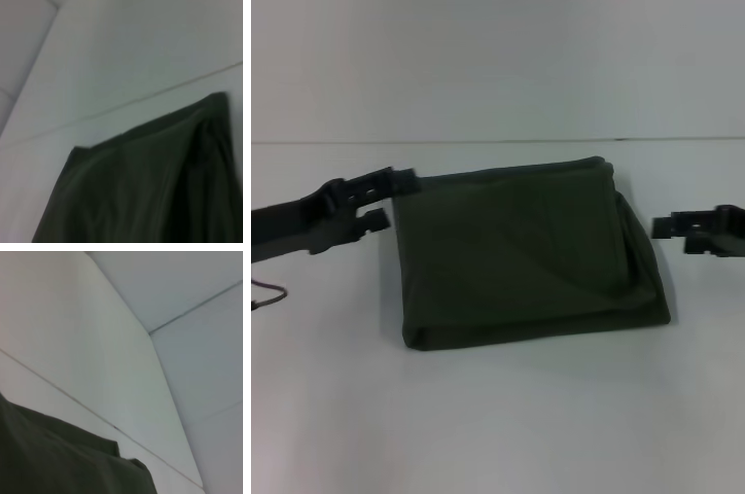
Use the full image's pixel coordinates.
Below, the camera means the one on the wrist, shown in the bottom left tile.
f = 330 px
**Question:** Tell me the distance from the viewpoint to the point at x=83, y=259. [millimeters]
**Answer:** Around 863mm.

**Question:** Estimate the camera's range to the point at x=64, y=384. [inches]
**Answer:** It's 17.7in away.

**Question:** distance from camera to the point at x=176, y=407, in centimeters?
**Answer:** 105.0cm from the camera.

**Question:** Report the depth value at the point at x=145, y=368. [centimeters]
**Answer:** 92.7cm, roughly.

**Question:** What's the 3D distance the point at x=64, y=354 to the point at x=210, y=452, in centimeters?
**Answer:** Estimated: 61.5cm.

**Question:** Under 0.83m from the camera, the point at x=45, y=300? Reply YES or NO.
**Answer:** YES

